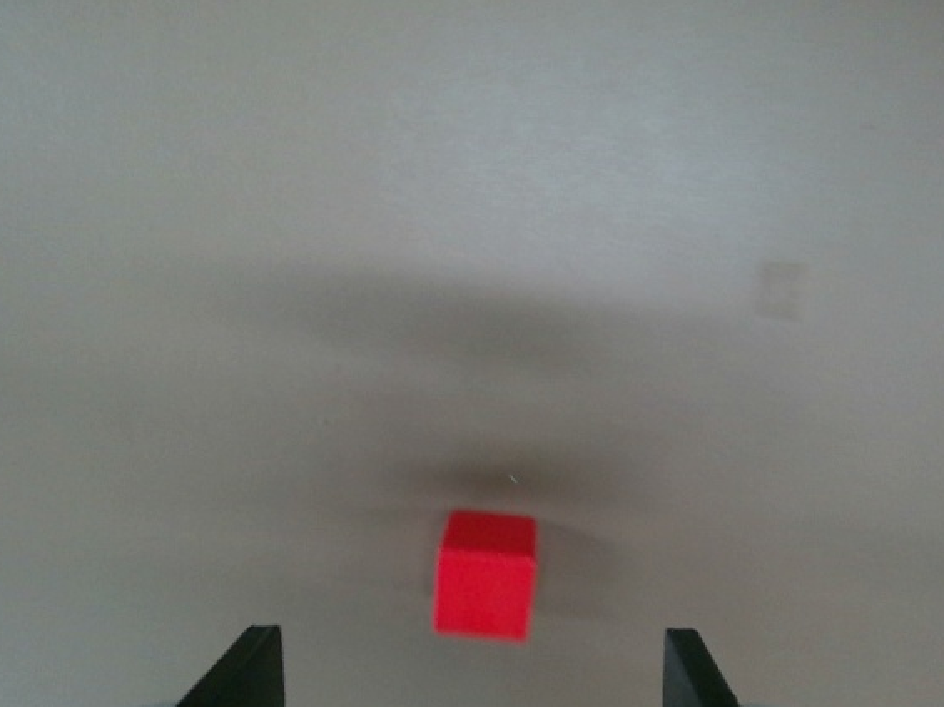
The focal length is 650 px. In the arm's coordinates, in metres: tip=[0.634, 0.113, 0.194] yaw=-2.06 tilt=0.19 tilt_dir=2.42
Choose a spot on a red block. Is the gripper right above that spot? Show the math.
Red block: at (487, 559)
Where the gripper would land: (513, 414)
Gap right in the image ≈ -0.012 m
Gap up in the image ≈ -0.060 m
Image right, in the arm's axes = (cos(yaw), sin(yaw)) = (cos(-2.06), sin(-2.06)) = (-0.470, -0.883)
Image up, in the arm's axes = (-sin(yaw), cos(yaw)) = (0.883, -0.470)
Move = gap right × image right + gap up × image up = -0.012 × (-0.470, -0.883) + (-0.060) × (0.883, -0.470) = (-0.047, 0.039) m
Goal = tip + move = (0.634, 0.113) + (-0.047, 0.039) = (0.587, 0.152) m
Length of the move = √((-0.047)² + 0.039²) = 0.061 m
Lined up (within 0.02 m)? 0.061 ≥ 0.02, so no
